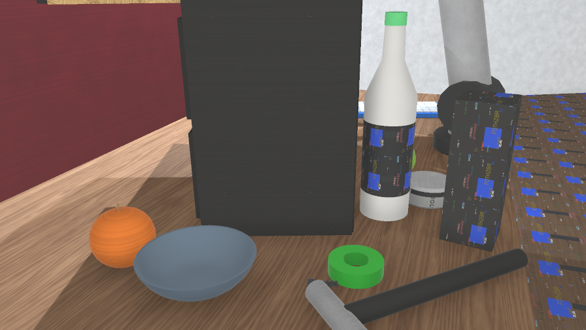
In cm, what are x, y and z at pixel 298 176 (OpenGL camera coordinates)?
(0.8, -1.6, -63.8)

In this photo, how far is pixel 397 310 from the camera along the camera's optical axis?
497mm

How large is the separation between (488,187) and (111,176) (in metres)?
0.667

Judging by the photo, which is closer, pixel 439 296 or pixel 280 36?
pixel 439 296

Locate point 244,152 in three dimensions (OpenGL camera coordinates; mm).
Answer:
(-65, 16, -625)

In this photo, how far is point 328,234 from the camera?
0.670 metres

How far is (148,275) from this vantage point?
0.546 metres

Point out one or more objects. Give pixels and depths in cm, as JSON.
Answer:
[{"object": "box", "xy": [479, 167], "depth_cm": 59.6}, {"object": "bottle", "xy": [388, 129], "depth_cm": 65.7}, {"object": "bowl", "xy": [195, 262], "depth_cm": 60.0}]

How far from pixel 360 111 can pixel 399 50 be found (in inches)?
24.76

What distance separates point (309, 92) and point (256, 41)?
92 mm

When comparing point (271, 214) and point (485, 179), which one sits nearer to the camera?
point (485, 179)

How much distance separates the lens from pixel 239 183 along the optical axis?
2.103 feet

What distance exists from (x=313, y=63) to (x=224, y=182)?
20.2 cm

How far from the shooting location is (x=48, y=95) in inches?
36.63

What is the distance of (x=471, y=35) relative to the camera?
90.9 centimetres

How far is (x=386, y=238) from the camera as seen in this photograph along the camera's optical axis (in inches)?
26.04

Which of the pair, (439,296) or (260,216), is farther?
(260,216)

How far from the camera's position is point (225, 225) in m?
0.665
